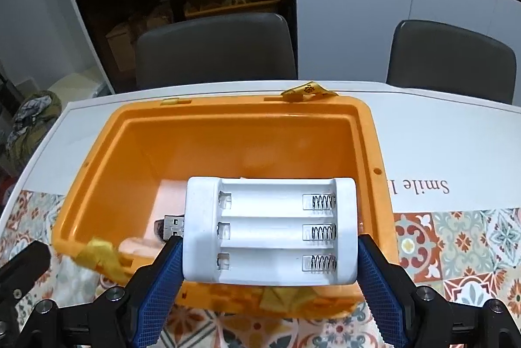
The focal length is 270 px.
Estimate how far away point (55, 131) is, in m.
0.53
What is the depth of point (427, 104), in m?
0.47
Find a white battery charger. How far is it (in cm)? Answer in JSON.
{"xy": [283, 232], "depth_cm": 11.0}
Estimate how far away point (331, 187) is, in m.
0.11
